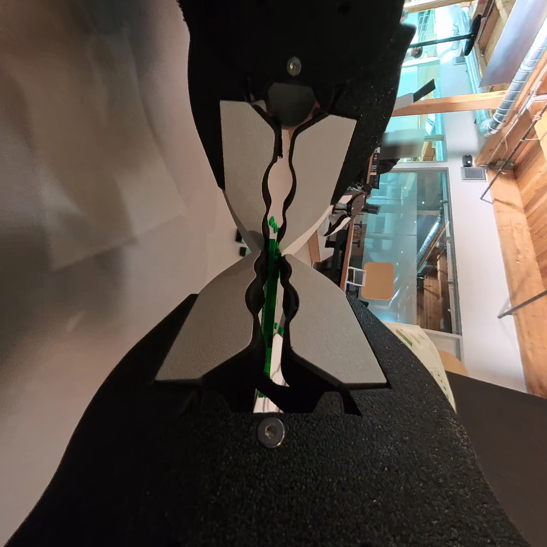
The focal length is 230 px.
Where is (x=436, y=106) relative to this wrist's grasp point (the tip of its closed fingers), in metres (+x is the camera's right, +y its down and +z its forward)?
(2.881, -2.932, 3.910)

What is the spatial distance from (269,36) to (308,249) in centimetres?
59.4

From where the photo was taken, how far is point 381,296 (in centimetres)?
186.8

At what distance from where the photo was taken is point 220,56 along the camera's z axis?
95 millimetres

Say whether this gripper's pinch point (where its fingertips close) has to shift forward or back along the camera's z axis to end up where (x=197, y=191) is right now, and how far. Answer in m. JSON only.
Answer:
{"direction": "forward", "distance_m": 0.053}

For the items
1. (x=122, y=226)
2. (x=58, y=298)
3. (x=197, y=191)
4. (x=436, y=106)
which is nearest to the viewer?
(x=58, y=298)

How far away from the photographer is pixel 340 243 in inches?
83.97

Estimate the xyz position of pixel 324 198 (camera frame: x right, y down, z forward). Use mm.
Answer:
(28, -40, 124)

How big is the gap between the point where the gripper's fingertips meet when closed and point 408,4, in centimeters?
711.4

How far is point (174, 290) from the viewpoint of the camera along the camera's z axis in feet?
0.612

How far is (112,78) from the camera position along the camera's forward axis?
0.405ft

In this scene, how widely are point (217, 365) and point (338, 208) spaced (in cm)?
82.9

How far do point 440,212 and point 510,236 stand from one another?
1133 millimetres

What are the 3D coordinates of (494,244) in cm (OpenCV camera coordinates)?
(373.9, -49.4, 387.9)

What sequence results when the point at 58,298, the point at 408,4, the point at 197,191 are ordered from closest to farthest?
the point at 58,298 → the point at 197,191 → the point at 408,4

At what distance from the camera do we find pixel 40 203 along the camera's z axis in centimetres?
10.2

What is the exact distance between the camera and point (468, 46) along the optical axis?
123.02 inches

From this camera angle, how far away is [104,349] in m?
0.139

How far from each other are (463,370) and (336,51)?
0.583 meters

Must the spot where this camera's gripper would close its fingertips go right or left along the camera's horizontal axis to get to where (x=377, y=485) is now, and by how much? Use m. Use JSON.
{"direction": "right", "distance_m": 0.019}

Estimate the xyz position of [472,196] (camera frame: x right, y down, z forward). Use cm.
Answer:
(382.0, -148.1, 441.1)

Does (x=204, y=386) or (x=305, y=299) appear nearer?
(x=204, y=386)

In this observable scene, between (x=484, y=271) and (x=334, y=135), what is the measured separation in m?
4.958

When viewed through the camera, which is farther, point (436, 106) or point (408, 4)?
point (408, 4)

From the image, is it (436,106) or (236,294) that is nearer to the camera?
(236,294)

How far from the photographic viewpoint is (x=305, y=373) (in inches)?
2.67

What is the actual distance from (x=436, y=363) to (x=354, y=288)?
8.556 ft
